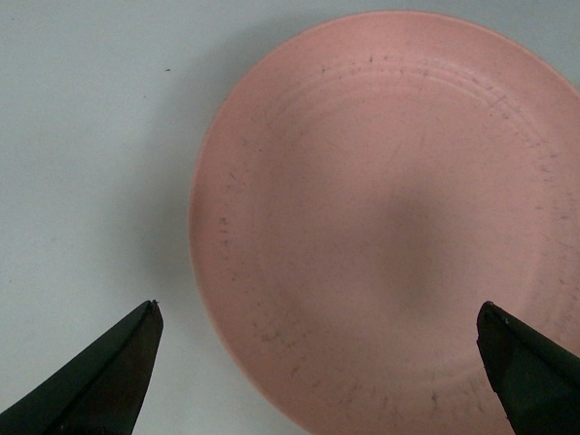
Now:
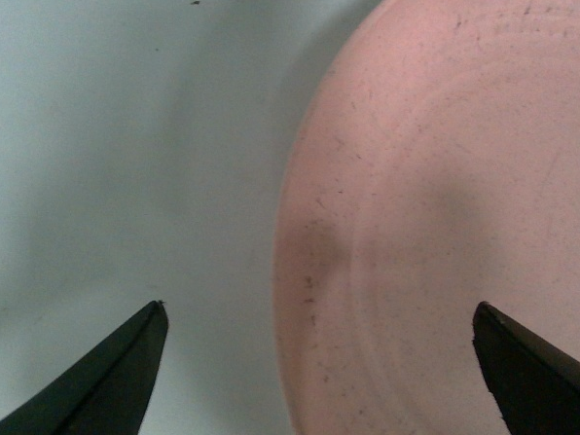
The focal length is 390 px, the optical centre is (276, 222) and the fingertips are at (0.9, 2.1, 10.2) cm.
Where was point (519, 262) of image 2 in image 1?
[370, 213]
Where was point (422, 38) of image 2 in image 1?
[298, 79]
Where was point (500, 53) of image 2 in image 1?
[357, 85]
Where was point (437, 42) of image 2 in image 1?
[310, 81]
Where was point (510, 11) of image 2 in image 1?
[359, 60]
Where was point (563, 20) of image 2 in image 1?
[398, 64]
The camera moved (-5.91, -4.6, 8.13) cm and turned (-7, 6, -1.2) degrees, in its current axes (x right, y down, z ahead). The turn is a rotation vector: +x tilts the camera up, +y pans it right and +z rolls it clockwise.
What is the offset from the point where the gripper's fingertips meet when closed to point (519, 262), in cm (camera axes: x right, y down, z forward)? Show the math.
Same point in image 1: (370, 213)
Lens distortion: small
With the camera's turn undone = (370, 213) rotated by (7, -6, 1.2) degrees = (329, 167)
Disparity in x = 329 - 519 = -190 px
Pixels from centre = 329 - 276 = 53 px
Depth = (focal length * move right - pixels from centre * move ahead) / disparity = (390 * (-5.91) - 53 * 8.13) / (-190) = (-2304.9 - 430.89) / (-190) = -2735.79 / (-190) = 14.4 cm
Right of the camera = (x - centre x) * depth / focal length = (519 - 276) * 14.4 / 390 = 9.0 cm
Down from the camera = (y - centre y) * depth / focal length = (262 - 222) * 14.4 / 390 = 1.5 cm
From the fingertips = (right, down, depth) - fingertips = (9.0, 1.5, 14.4) - (0.9, 2.1, 10.2) = (8.1, -0.6, 4.2) cm
Between the fingers? no
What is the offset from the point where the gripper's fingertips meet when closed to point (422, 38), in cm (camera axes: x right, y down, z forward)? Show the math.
Same point in image 1: (298, 79)
Lens distortion: small
With the camera's turn undone = (298, 79) rotated by (7, -6, 1.2) degrees = (261, 22)
Disparity in x = 261 - 422 = -161 px
Pixels from centre = 261 - 276 = -15 px
Depth = (focal length * move right - pixels from centre * move ahead) / disparity = (390 * (-5.91) - (-15) * 8.13) / (-161) = (-2304.9 - (-121.95)) / (-161) = -2182.95 / (-161) = 13.6 cm
Right of the camera = (x - centre x) * depth / focal length = (422 - 276) * 13.6 / 390 = 5.1 cm
Down from the camera = (y - centre y) * depth / focal length = (38 - 222) * 13.6 / 390 = -6.4 cm
From the fingertips = (right, down, depth) - fingertips = (5.1, -6.4, 13.6) - (0.9, 2.1, 10.2) = (4.2, -8.5, 3.4) cm
Between the fingers? no
